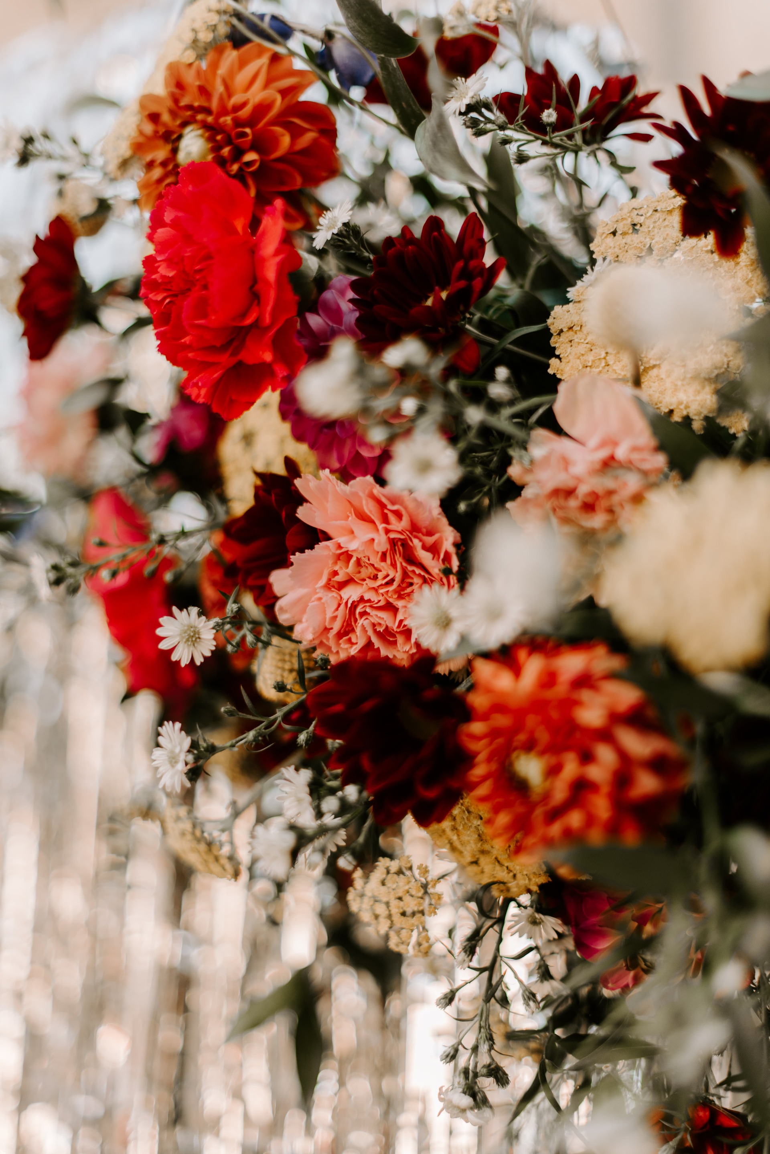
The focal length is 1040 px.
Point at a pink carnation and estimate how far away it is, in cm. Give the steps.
Location: (364, 568)
Opposite edges: (325, 651), (399, 492)
Size in pixels = √((399 - 325)² + (651 - 492)²) = 175 px
Real size ≈ 6.2 cm
Distance = focal length · real size / size in pixels = 1040 · 6.2 / 175 = 36.8 cm
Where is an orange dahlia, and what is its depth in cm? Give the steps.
Location: (566, 749)
Opposite edges: (474, 668), (658, 827)
Size in pixels = √((658 - 474)² + (827 - 668)²) = 243 px
Real size ≈ 6.7 cm
Distance = focal length · real size / size in pixels = 1040 · 6.7 / 243 = 28.7 cm
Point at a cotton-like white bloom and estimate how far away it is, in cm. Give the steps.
Location: (511, 582)
Opposite edges: (487, 647), (530, 526)
Size in pixels = √((530 - 487)² + (647 - 526)²) = 128 px
Real size ≈ 3.7 cm
Distance = focal length · real size / size in pixels = 1040 · 3.7 / 128 = 30.1 cm
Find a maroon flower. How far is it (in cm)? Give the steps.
Location: (394, 736)
Opposite edges: (341, 661), (447, 813)
Size in pixels = √((447 - 341)² + (813 - 661)²) = 185 px
Real size ≈ 6.0 cm
Distance = focal length · real size / size in pixels = 1040 · 6.0 / 185 = 33.7 cm
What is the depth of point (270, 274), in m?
0.374
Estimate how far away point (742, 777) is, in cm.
31.9
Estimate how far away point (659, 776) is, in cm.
28.1
